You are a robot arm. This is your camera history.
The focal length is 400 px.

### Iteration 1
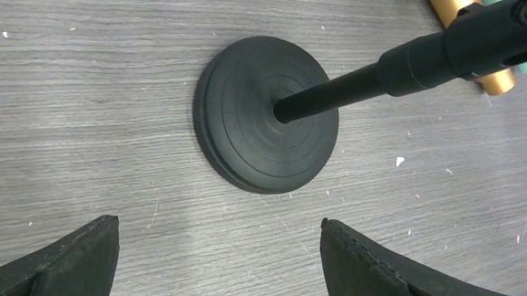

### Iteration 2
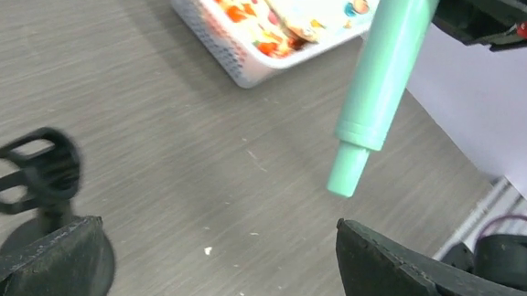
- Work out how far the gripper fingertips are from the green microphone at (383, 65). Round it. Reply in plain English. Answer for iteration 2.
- Straight-line range from the fingertips to the green microphone at (383, 65): 15 cm.
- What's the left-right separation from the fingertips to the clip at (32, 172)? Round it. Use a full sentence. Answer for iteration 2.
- The off-center distance of the clip at (32, 172) from the gripper centerline is 10 cm to the left.
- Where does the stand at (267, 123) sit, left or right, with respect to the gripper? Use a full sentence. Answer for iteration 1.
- To grasp the stand at (267, 123), the jaws have to slide right.
